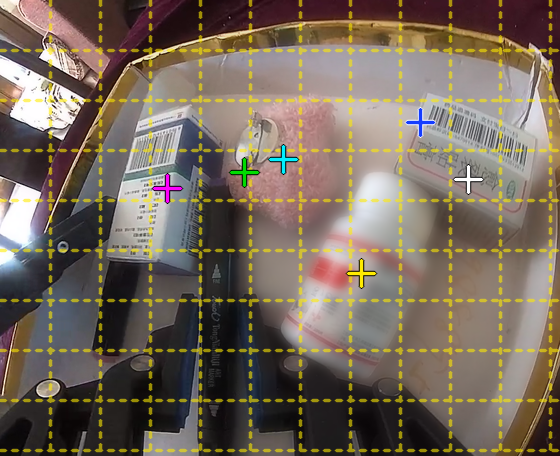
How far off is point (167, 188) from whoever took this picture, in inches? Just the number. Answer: 4.8
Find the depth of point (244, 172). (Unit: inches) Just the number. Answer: 4.8
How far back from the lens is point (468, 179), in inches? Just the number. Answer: 3.2
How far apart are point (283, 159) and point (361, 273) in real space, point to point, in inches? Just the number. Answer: 2.1
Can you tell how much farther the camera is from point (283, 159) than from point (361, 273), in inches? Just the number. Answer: 1.1
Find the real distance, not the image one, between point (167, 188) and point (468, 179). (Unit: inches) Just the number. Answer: 4.5
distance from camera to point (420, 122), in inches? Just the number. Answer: 3.6
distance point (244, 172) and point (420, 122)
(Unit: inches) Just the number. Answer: 2.8
